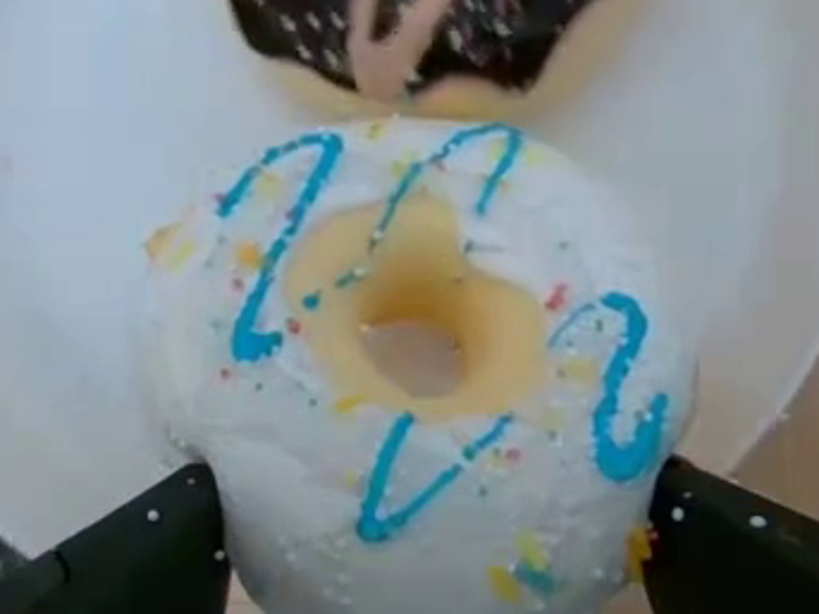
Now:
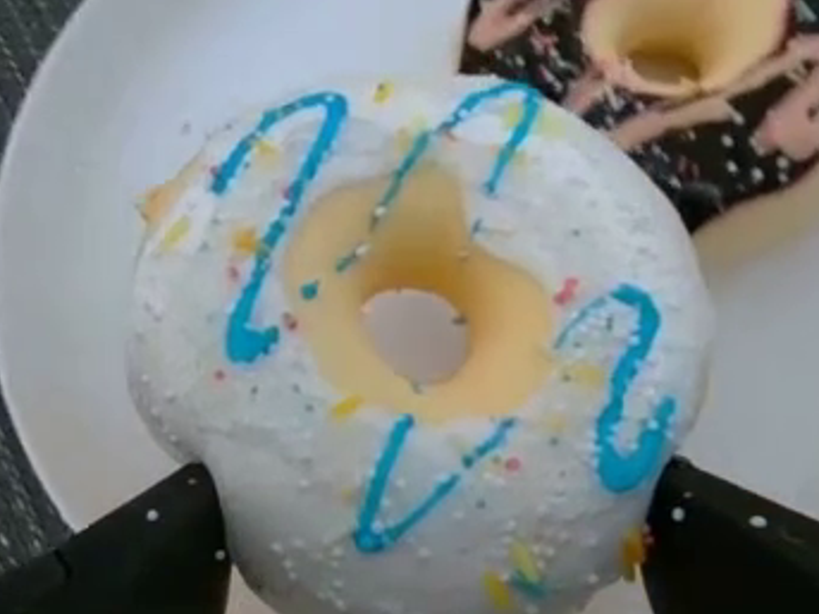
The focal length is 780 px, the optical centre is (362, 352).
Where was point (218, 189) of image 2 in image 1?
moved
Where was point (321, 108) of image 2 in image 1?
moved
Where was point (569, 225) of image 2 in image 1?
moved
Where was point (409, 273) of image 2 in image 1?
moved
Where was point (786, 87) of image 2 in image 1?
out of view
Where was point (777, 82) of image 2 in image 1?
out of view
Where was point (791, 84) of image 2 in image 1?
out of view
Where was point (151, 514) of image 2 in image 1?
on the gripper
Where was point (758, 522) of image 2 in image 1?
on the gripper
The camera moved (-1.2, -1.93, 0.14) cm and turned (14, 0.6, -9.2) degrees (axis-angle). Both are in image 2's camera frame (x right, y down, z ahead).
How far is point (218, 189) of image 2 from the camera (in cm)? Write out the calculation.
Match in image 1: it moved, so can't triangulate
Depth ≈ 9.5 cm
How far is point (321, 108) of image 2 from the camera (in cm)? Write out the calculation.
Match in image 1: it moved, so can't triangulate
Depth ≈ 9.7 cm
